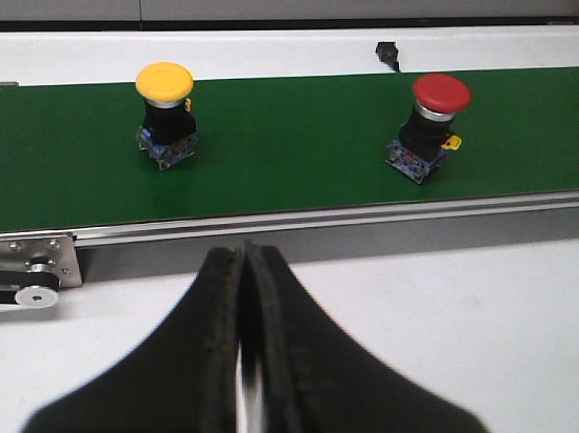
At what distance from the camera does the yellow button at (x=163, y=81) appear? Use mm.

roughly 339mm

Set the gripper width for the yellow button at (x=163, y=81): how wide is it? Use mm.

roughly 37mm

